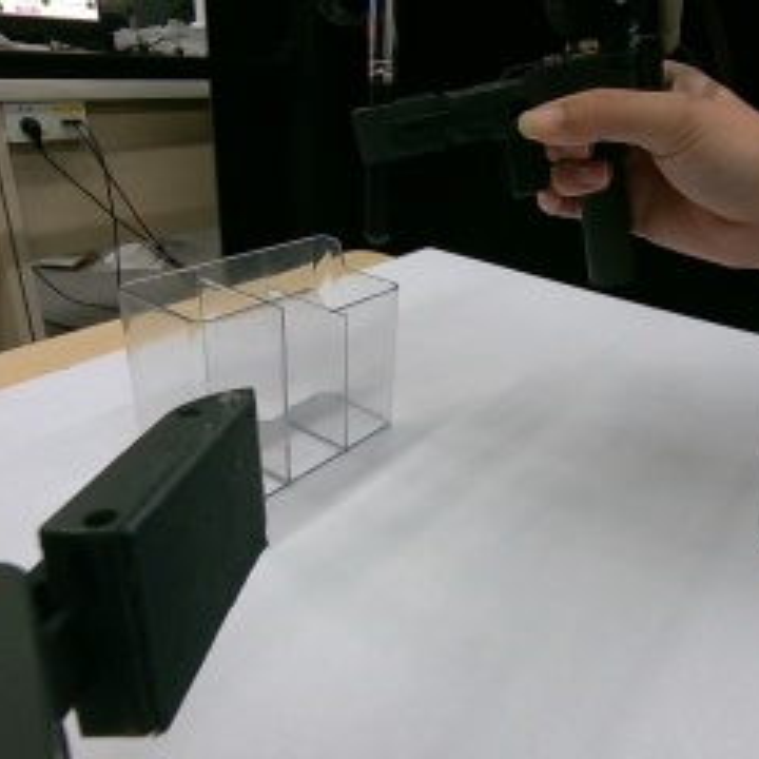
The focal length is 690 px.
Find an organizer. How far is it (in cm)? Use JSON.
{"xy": [267, 320], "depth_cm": 29.5}
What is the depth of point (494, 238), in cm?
128.6
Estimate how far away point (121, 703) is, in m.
0.069
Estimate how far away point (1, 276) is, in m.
1.501
